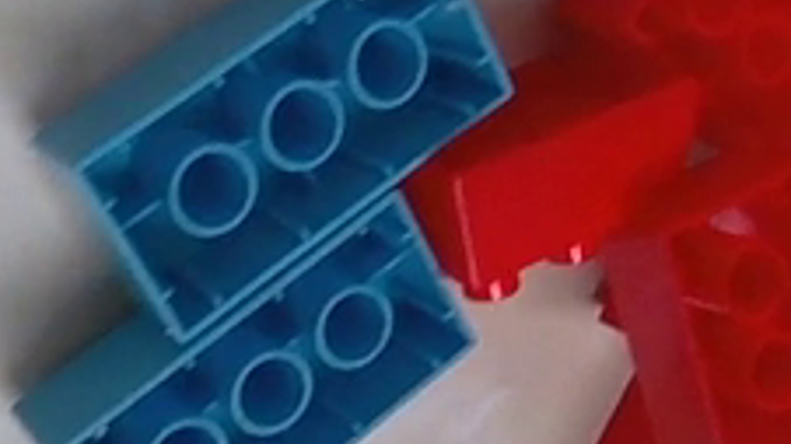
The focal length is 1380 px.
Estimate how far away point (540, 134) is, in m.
0.207
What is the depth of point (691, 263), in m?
0.214
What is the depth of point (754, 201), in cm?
21.7
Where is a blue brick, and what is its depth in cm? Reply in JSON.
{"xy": [225, 155], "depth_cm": 19.3}
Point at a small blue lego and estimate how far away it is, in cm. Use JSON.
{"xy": [180, 438], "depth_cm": 20.4}
